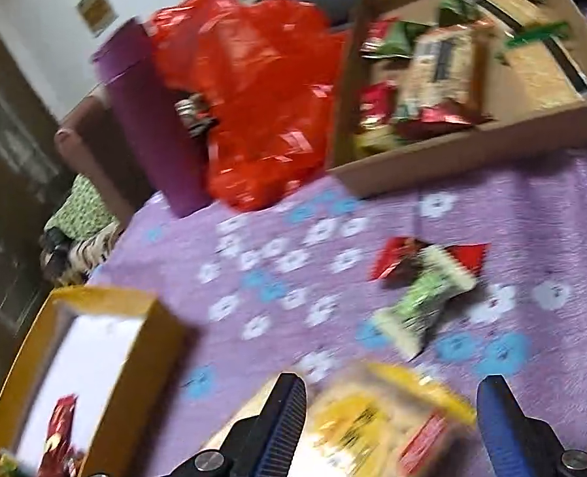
distance the surface at (x=276, y=94) and the surface at (x=239, y=474)

about 12.7 inches

distance the surface at (x=236, y=168) and the surface at (x=364, y=155)

about 5.7 inches

distance the surface at (x=118, y=190) and the surface at (x=202, y=438)

about 51.0 inches

How far from the camera would you say the surface at (x=239, y=474) is?

about 2.9 inches

Distance from camera to the surface at (x=118, y=190) minus distance to the surface at (x=276, y=94): what is it?

about 39.8 inches

From where this photo was taken, how far away is the surface at (x=484, y=374)?

about 6.6 inches

Say which is nearer to the lens: the surface at (x=236, y=168) or the surface at (x=364, y=155).

the surface at (x=364, y=155)

What depth does the camera see the surface at (x=202, y=438) at?

about 9.1 inches

